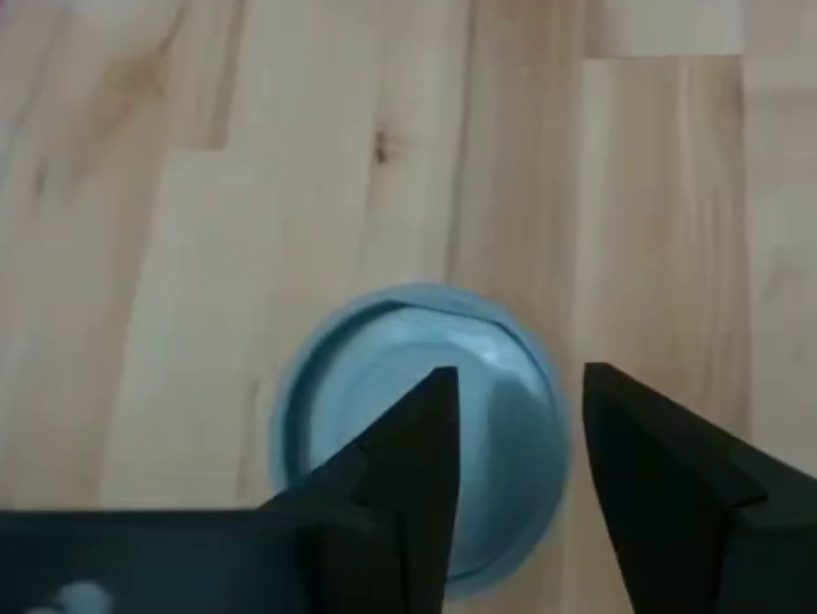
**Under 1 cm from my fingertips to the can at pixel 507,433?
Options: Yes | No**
No

